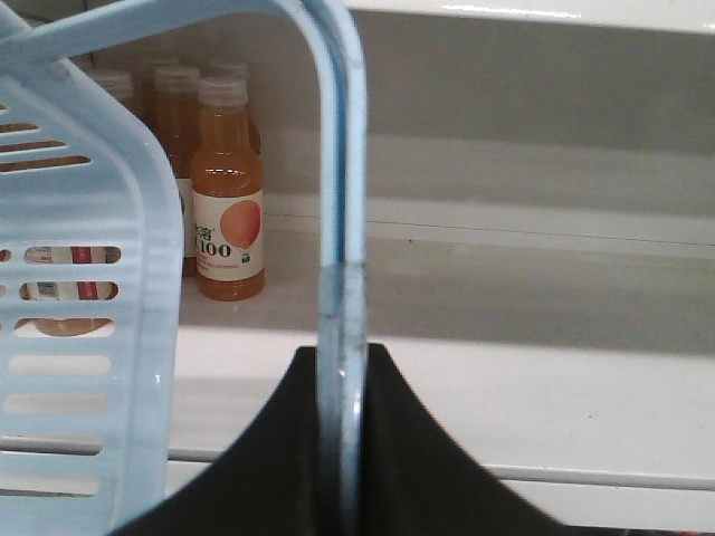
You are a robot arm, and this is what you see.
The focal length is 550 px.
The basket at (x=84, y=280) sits 24.9 cm from the camera.
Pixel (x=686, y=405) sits 42.9 cm from the camera.
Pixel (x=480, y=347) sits 47.9 cm from the camera.
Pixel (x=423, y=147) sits 62.7 cm from the camera.
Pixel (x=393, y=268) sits 59.6 cm from the camera.
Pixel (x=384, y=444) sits 8.1 cm from the camera.
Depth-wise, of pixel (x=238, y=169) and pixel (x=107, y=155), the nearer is pixel (x=107, y=155).
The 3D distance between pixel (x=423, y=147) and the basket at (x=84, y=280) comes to 45.0 cm.
